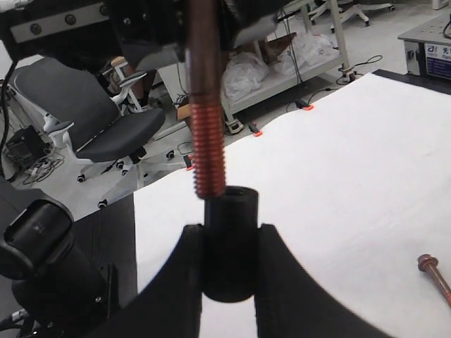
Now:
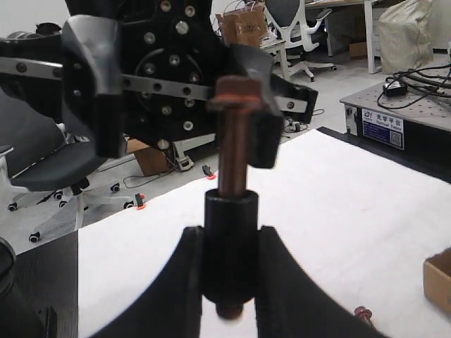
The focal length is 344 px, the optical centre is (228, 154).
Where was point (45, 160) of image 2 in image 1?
[104, 133]
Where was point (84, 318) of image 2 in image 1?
[142, 272]
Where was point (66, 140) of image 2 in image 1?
[121, 113]
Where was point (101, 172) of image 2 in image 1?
[156, 141]
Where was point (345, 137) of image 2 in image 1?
[406, 78]
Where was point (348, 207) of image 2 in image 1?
[410, 153]
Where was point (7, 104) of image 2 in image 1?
[64, 82]
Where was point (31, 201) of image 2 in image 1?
[96, 172]
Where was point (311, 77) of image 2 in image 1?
[366, 21]
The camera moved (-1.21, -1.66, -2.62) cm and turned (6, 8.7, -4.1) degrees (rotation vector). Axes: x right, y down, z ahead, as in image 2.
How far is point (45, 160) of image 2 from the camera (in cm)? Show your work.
Same point in image 1: (104, 133)
Lens distortion: small
Without the rotation = (104, 133) rotated by (-6, -8.7, 4.1) degrees = (42, 158)
Disparity in x = 42 - 45 = -3 px, too small to triangulate
Depth by eye ≈ 210.6 cm
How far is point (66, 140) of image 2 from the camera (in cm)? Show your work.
Same point in image 1: (121, 113)
Lens distortion: small
Without the rotation = (121, 113) rotated by (-6, -8.7, 4.1) degrees = (64, 138)
Disparity in x = 64 - 66 = -2 px, too small to triangulate
Depth by eye ≈ 234.1 cm
